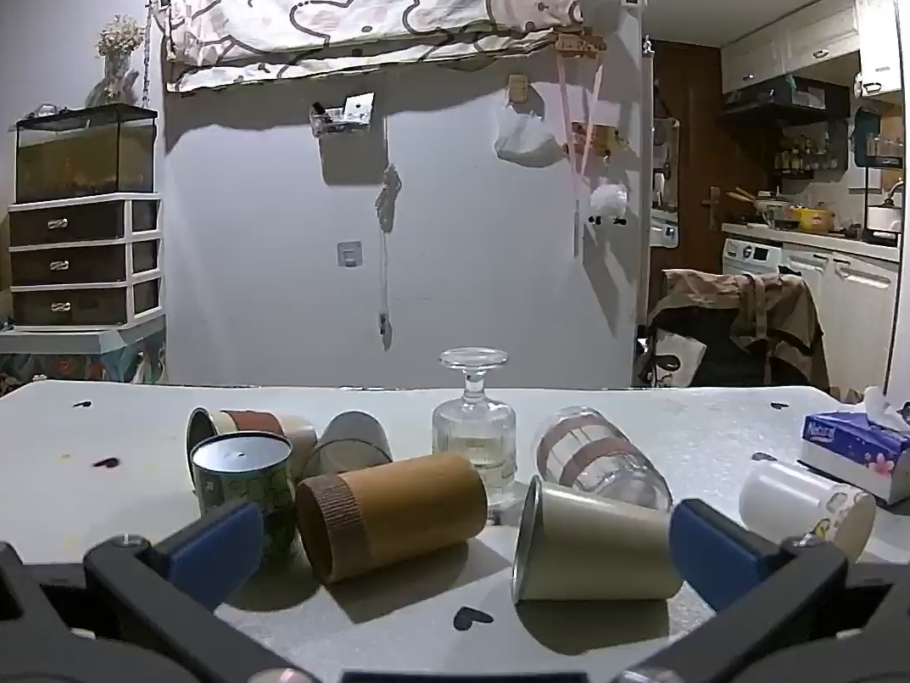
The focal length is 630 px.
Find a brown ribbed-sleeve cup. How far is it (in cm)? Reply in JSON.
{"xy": [392, 515], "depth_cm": 39.3}
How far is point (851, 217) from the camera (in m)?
2.648
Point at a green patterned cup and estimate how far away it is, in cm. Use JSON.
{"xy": [243, 477], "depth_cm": 38.3}
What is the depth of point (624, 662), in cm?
32.1
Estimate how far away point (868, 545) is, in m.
0.409
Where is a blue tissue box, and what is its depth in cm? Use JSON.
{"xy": [869, 443], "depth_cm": 47.8}
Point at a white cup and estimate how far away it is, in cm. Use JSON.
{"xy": [806, 506], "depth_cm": 38.9}
